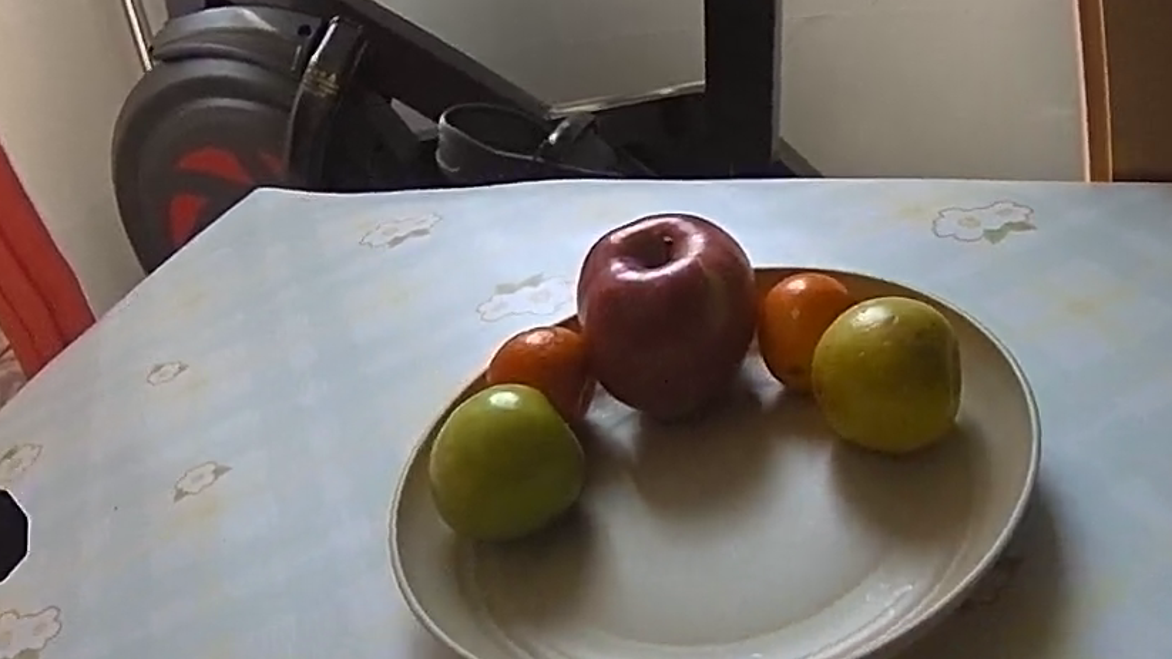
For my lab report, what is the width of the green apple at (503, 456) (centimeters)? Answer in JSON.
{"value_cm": 4.7}
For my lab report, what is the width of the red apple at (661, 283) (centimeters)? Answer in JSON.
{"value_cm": 5.6}
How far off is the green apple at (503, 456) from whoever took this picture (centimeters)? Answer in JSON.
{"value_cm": 31.4}
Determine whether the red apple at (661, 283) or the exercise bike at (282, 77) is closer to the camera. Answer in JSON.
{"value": "red apple"}
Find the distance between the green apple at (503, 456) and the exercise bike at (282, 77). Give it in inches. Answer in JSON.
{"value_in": 32.3}
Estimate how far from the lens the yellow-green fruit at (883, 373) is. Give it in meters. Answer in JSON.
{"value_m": 0.295}
